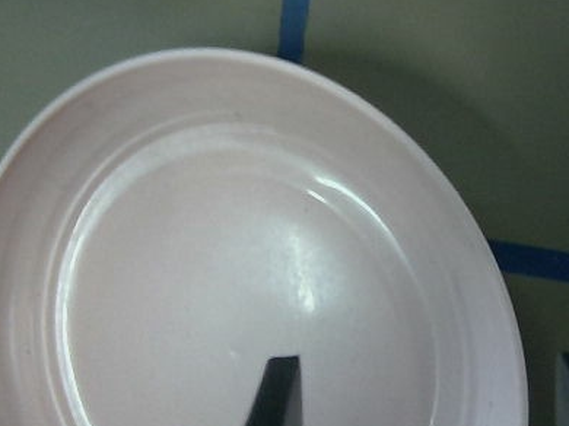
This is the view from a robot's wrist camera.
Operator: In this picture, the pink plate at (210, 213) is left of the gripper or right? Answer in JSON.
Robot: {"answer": "left"}
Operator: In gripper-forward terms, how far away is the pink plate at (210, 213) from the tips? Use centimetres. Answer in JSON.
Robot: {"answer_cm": 8.9}
